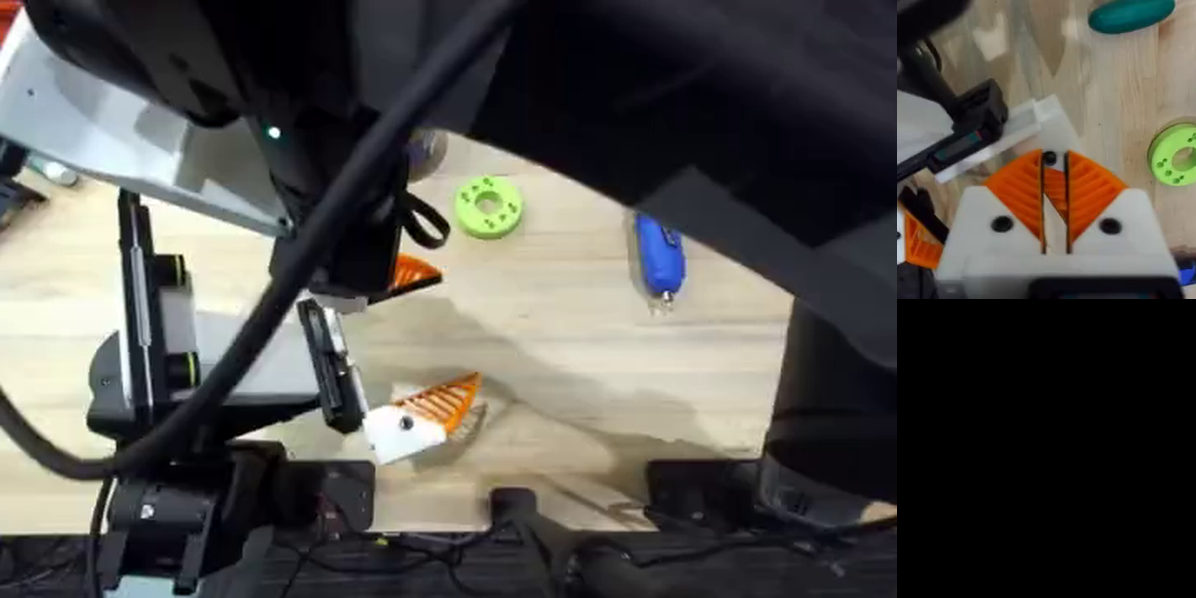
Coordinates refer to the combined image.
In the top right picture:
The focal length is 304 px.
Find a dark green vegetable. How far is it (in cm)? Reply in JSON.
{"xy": [1130, 14], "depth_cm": 30.4}
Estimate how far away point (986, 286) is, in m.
0.113
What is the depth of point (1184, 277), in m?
0.475
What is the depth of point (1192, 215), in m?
0.469
